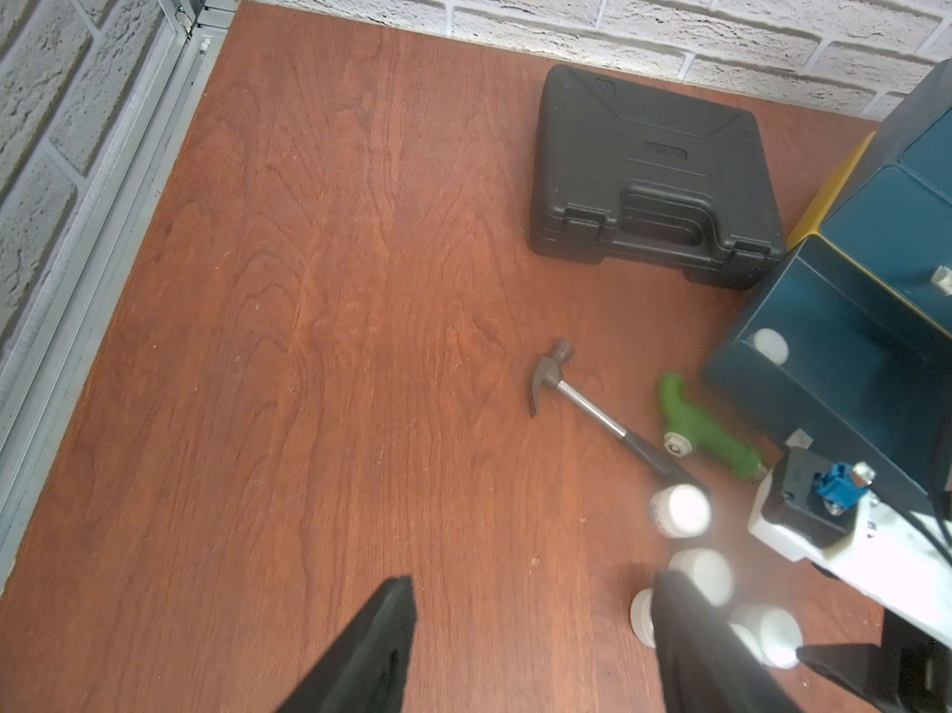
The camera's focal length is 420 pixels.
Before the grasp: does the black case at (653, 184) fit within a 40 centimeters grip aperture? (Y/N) Y
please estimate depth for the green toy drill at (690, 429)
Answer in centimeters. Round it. 35 centimeters
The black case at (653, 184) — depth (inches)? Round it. 15 inches
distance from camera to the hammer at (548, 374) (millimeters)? 344 millimeters
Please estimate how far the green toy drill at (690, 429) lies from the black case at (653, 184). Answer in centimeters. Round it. 20 centimeters
